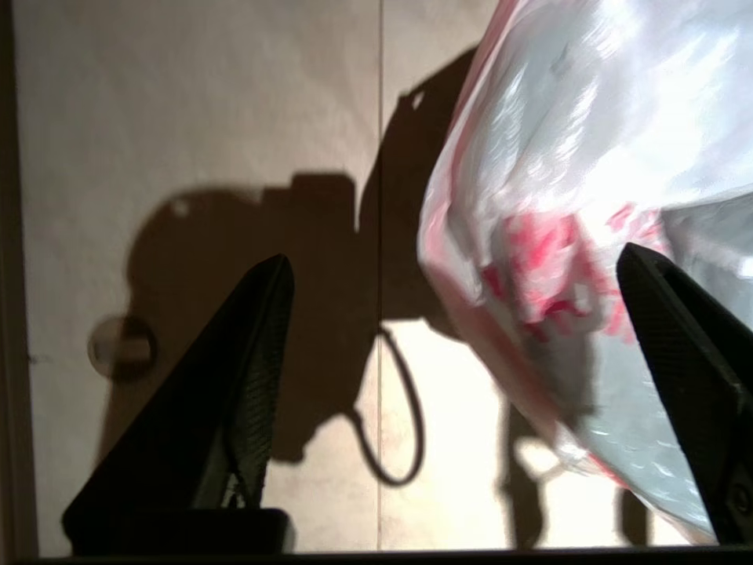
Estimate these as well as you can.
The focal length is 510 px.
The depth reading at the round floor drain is 440 mm.
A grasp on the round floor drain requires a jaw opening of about 59 mm.
